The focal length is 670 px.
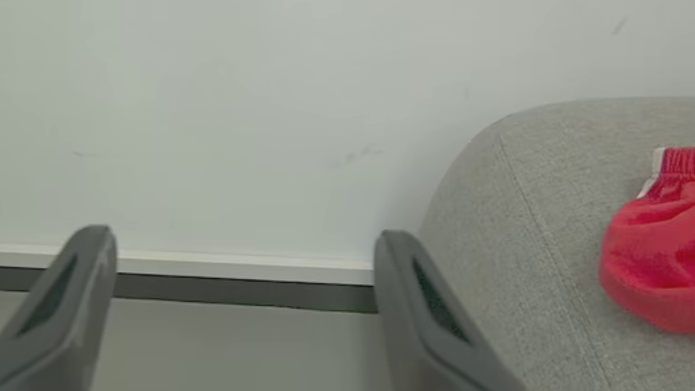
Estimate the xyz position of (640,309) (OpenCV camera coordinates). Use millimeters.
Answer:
(121, 48, 293)

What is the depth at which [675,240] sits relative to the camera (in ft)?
0.94

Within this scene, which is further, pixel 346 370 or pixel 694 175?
pixel 346 370

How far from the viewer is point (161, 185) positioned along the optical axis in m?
0.70

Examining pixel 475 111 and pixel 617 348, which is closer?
pixel 617 348

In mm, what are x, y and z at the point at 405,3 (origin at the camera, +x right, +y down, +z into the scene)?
(49, -170, 600)

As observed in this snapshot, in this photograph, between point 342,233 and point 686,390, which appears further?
point 342,233

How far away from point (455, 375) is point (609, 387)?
0.24 m

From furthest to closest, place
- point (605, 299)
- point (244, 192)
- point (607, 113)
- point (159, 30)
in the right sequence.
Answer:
point (244, 192) → point (159, 30) → point (607, 113) → point (605, 299)

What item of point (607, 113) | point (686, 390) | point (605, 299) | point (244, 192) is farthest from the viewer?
point (244, 192)

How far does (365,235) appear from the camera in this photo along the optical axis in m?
0.74

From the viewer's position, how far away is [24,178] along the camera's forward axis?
686 millimetres

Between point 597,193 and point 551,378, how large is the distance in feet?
0.40

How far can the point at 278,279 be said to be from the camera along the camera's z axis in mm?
748

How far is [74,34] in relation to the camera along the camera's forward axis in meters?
0.60

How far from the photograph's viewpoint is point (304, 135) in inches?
26.27

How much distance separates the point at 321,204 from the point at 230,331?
0.606 ft

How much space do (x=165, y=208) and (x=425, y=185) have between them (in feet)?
0.93

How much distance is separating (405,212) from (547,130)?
0.27m

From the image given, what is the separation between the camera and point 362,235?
73.7cm

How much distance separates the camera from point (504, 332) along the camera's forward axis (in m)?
0.36

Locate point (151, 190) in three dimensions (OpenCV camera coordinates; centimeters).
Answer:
(-21.5, -0.5, 69.9)

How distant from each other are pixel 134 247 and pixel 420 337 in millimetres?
705
